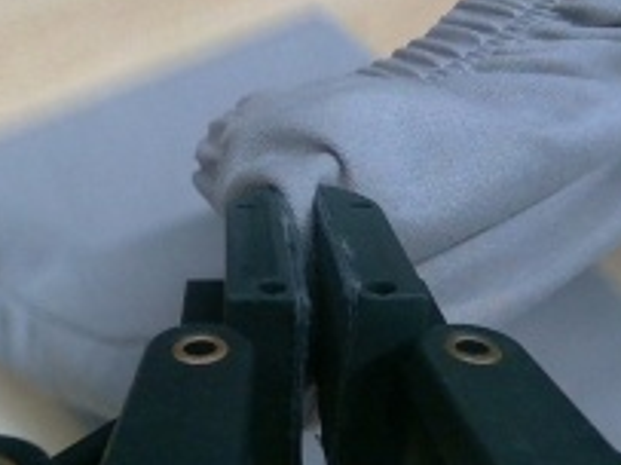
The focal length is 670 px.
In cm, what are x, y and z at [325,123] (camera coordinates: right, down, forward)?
(0.2, -2.0, 12.5)

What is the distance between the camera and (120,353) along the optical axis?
210 millimetres

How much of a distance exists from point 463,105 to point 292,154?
0.134ft

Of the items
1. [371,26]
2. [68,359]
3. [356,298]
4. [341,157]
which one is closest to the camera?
[356,298]

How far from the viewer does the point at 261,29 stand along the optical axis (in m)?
0.343

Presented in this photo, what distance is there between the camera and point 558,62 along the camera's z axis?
0.163m

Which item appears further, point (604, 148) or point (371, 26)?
point (371, 26)

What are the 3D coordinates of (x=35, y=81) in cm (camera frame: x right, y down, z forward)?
(-12.9, -7.1, 29.7)

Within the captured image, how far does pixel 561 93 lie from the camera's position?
6.11 inches

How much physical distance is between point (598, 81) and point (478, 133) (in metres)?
0.046

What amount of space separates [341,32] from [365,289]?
0.293 m

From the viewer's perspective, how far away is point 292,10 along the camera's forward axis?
14.04 inches

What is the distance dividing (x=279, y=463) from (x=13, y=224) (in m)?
0.198

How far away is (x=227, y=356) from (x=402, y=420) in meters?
0.024

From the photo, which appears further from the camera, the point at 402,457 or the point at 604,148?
the point at 604,148

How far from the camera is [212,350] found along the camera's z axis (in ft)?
0.238

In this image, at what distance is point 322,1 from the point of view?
0.366m

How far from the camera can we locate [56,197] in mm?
255

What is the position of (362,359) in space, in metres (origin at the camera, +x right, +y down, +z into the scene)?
(0.006, 0.015, 0.079)

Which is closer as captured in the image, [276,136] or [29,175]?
[276,136]

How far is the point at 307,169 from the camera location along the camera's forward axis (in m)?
0.119

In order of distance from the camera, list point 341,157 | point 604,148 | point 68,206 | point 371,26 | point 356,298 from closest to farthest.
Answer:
point 356,298 → point 341,157 → point 604,148 → point 68,206 → point 371,26
